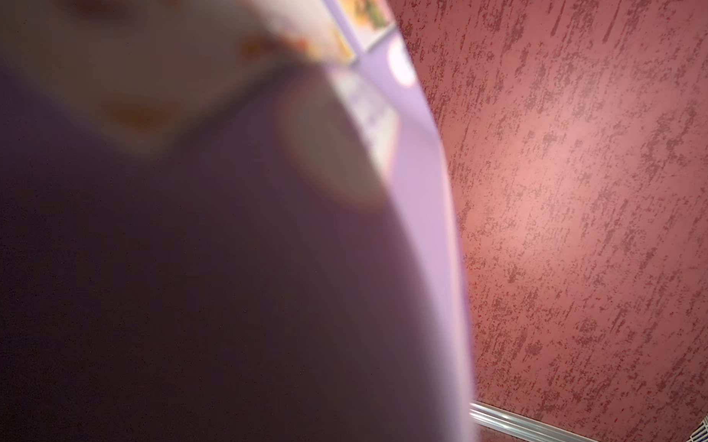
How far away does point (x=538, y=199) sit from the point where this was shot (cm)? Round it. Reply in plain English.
Roughly 55 centimetres from the viewpoint.
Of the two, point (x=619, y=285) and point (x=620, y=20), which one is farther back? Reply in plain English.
It's point (x=619, y=285).
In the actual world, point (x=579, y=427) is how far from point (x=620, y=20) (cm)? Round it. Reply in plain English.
Estimated: 84 centimetres.
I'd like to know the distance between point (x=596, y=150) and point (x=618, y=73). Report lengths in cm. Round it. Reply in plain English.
About 13 centimetres apart.
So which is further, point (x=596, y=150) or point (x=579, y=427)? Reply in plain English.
Point (x=579, y=427) is deeper.
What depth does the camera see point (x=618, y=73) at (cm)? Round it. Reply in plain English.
Point (x=618, y=73) sits about 47 centimetres away.
